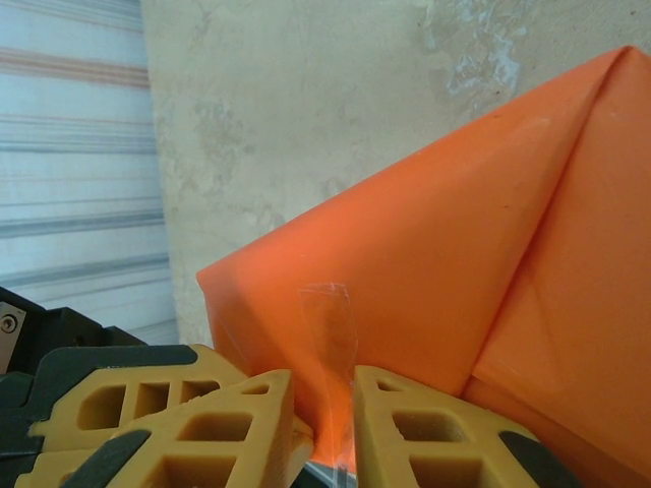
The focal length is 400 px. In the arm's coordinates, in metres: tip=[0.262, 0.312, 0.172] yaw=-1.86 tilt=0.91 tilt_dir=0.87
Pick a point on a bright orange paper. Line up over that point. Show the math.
Bright orange paper: pixel (489, 259)
Where the gripper would land: (344, 378)
Gap right in the image ≈ 0.034 m
Gap up in the image ≈ 0.034 m
Image right, in the arm's axes = (cos(yaw), sin(yaw)) = (cos(-1.86), sin(-1.86)) = (-0.285, -0.958)
Image up, in the arm's axes = (-sin(yaw), cos(yaw)) = (0.958, -0.285)
Move = gap right * image right + gap up * image up = 0.034 * (-0.285, -0.958) + 0.034 * (0.958, -0.285) = (0.023, -0.042) m
New position = tip + move = (0.262, 0.312) + (0.023, -0.042) = (0.285, 0.270) m
Length of the move = sqrt(0.023^2 + (-0.042)^2) = 0.048 m
Already lined up (within 0.02 m)? 0.048 >= 0.02, so no
